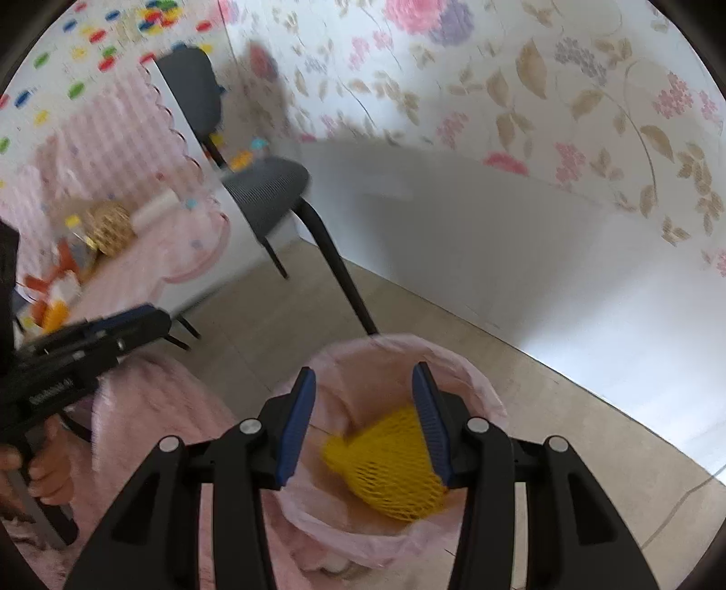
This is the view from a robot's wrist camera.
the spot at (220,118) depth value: 42.7 cm
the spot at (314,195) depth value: 78.4 cm
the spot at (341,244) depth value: 87.2 cm
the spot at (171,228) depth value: 30.0 cm
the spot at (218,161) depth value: 47.6 cm
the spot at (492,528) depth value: 3.9 cm
